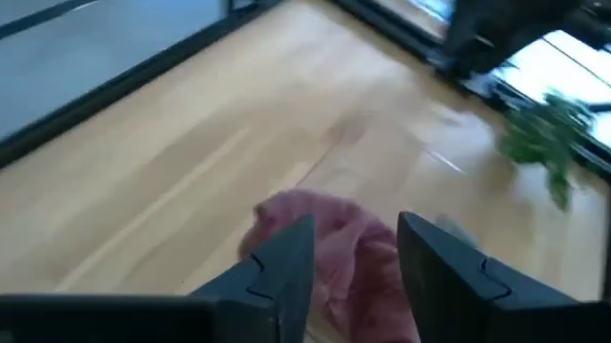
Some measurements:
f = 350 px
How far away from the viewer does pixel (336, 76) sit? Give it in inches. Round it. 25
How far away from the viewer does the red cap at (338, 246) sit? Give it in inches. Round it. 11
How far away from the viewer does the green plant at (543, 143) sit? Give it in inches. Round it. 20
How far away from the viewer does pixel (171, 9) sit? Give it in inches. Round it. 76
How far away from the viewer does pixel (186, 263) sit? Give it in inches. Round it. 16
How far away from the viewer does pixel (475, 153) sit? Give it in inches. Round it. 23
